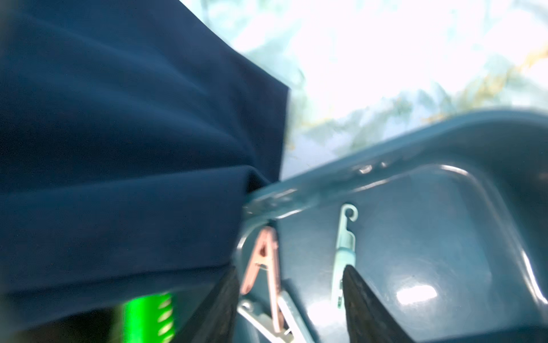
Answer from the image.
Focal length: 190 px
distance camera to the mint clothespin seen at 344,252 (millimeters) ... 144
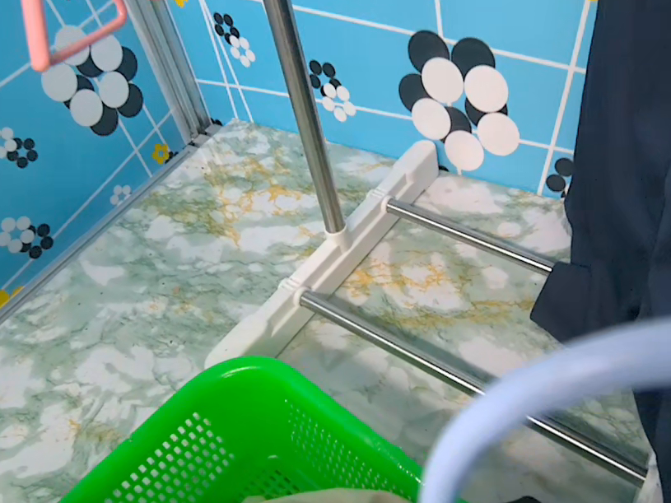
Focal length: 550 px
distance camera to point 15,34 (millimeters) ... 727
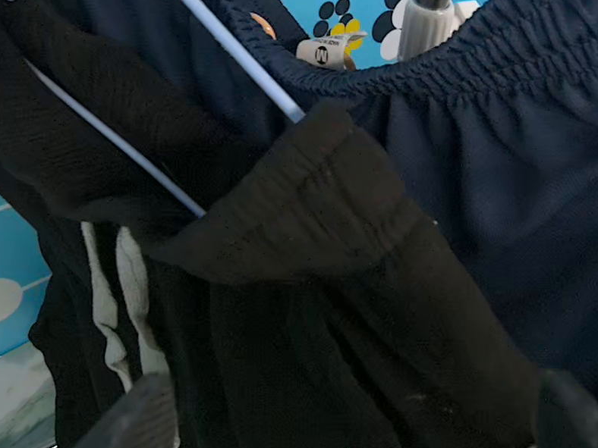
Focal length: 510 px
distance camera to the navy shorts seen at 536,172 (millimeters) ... 191
